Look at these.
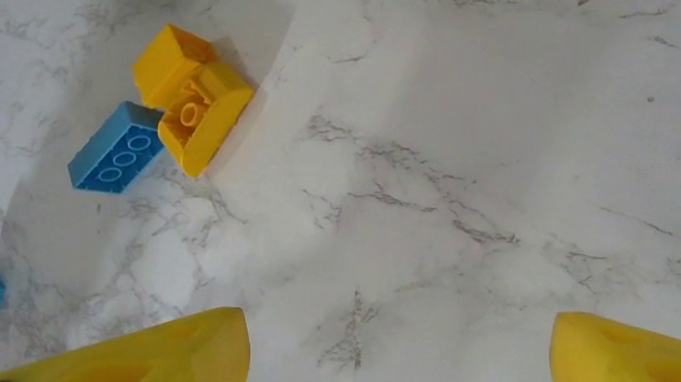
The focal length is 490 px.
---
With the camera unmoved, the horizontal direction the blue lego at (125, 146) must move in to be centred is right.
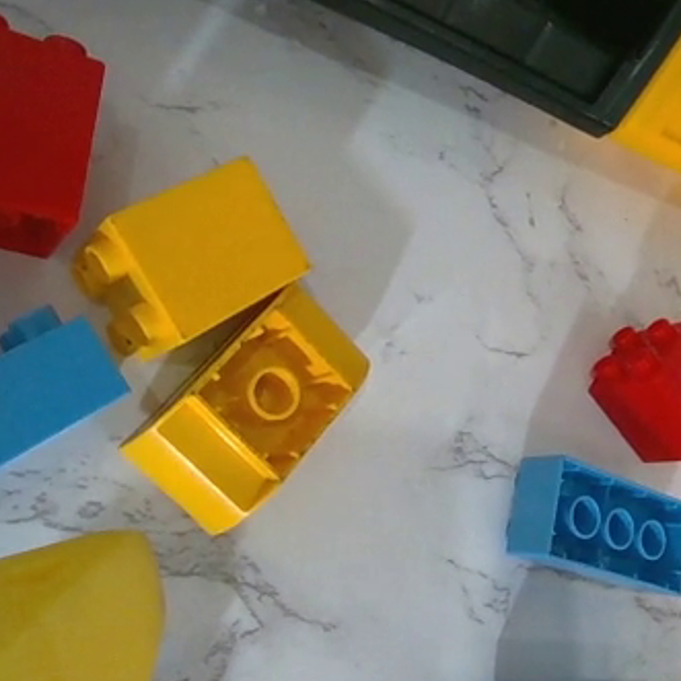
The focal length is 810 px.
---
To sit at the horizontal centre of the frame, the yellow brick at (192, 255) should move right.
